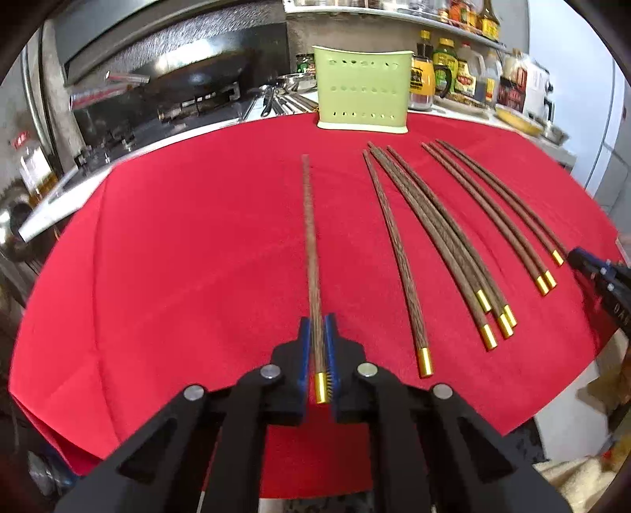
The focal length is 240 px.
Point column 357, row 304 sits 14cm from the camera.
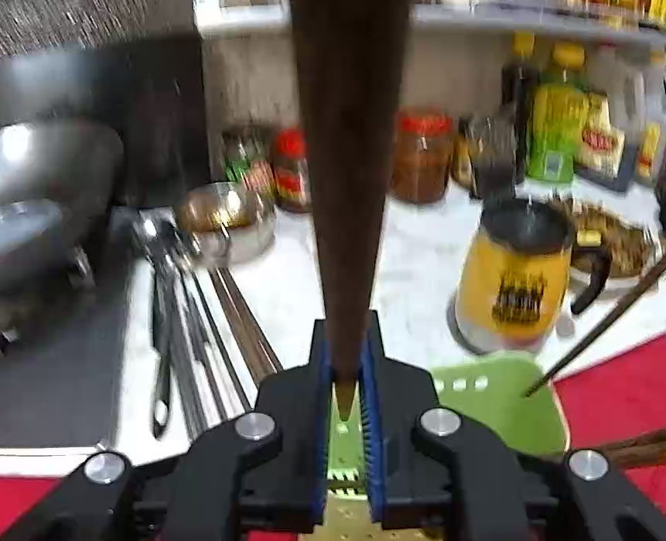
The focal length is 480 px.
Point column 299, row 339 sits 47cm from the camera.
